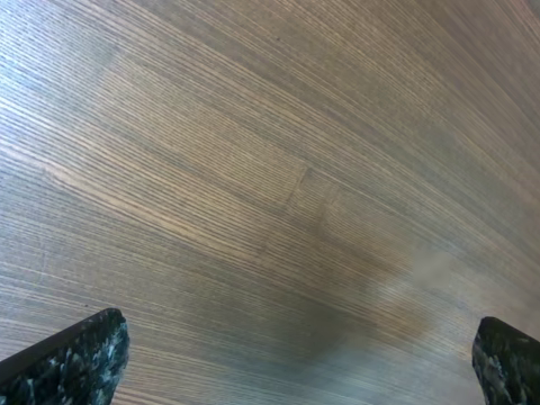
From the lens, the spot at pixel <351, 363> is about 14.0in away.
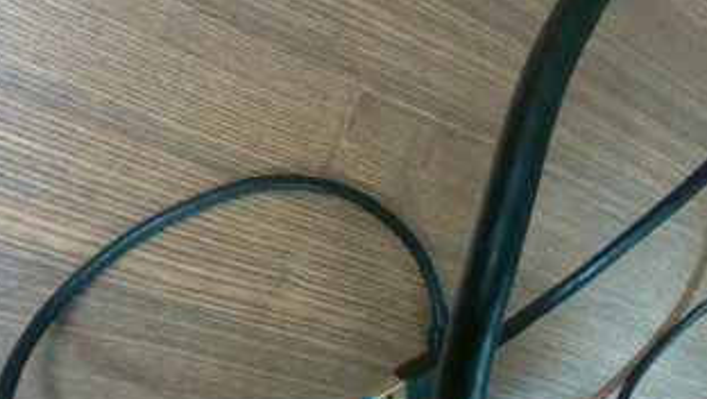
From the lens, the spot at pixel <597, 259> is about 13.5in away.
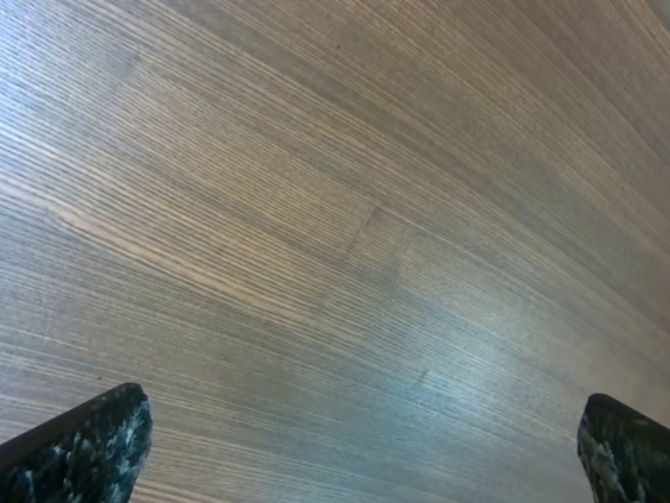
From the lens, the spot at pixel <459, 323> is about 13.8in away.
